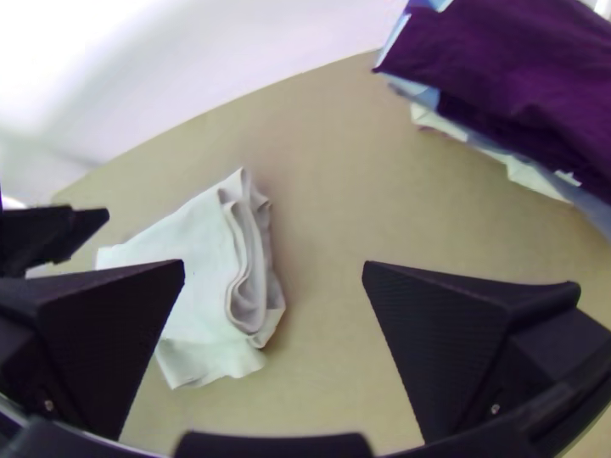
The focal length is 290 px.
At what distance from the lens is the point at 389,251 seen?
276 millimetres

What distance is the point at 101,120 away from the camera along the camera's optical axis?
0.45m

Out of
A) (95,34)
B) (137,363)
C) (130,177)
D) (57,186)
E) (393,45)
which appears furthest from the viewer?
(57,186)

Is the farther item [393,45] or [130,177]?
[130,177]

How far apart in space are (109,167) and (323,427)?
1.887ft

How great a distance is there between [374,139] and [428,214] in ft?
0.32

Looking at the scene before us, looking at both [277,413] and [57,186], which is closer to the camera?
[277,413]

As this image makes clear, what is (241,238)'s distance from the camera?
0.909ft

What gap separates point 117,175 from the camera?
0.46 m

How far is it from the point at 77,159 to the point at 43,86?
0.29 meters

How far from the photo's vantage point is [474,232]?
24.8 centimetres

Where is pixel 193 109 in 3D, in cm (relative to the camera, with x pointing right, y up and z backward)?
(-21.3, 22.6, -49.4)

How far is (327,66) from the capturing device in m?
0.33

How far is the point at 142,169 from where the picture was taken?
0.43 m

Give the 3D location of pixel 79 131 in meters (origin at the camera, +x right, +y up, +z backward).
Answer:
(-0.485, 0.199, -0.462)

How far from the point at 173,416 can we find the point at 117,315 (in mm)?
398

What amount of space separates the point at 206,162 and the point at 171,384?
1.011ft

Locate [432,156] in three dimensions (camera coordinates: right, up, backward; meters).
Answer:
(0.131, 0.070, -0.272)

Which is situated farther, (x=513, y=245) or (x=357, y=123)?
(x=357, y=123)

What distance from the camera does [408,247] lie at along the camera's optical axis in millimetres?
270

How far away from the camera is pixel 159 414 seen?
1.119 feet

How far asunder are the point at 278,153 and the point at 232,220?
0.355 feet

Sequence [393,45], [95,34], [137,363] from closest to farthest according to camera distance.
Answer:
[137,363]
[393,45]
[95,34]
